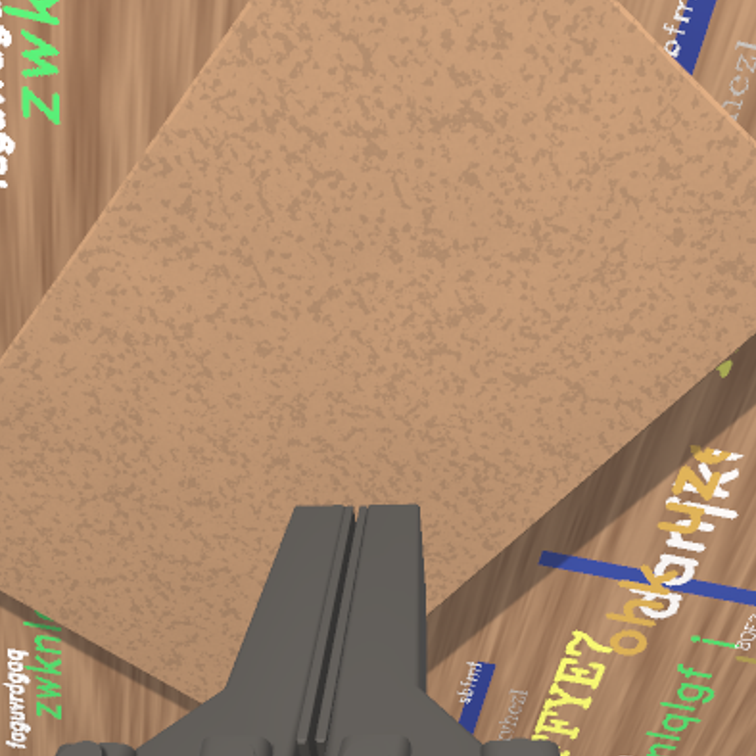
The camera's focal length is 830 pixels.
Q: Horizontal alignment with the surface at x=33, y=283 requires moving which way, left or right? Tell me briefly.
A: The surface at x=33, y=283 lies to the gripper's left.
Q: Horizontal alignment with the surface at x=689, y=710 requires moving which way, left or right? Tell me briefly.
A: The surface at x=689, y=710 lies to the gripper's right.
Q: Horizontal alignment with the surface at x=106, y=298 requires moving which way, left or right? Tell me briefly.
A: The surface at x=106, y=298 lies to the gripper's left.
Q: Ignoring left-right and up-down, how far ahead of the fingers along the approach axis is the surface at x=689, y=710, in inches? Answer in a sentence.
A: Along the gripper's pointing direction, the surface at x=689, y=710 lies ahead of the fingertips by 2.4 inches.
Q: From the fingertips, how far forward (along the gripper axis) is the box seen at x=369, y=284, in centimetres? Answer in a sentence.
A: Measured along the approach axis, the fingertips are short of the box seen at x=369, y=284 by 4.6 centimetres.
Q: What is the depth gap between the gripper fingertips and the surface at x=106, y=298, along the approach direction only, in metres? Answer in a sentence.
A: The forward offset of the surface at x=106, y=298 from the gripper's fingertips along the gripper's axis is 0.047 metres.
